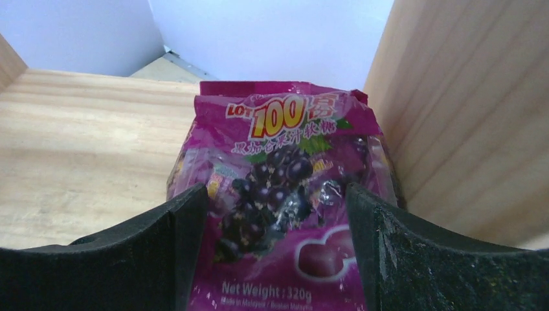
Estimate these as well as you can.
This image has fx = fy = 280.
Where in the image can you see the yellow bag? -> can't see any yellow bag
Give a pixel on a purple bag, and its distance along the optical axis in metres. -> (285, 168), 0.160 metres
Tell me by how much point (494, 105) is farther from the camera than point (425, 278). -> about 0.037 metres
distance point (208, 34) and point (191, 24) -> about 0.049 metres
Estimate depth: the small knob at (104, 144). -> no small knob in view
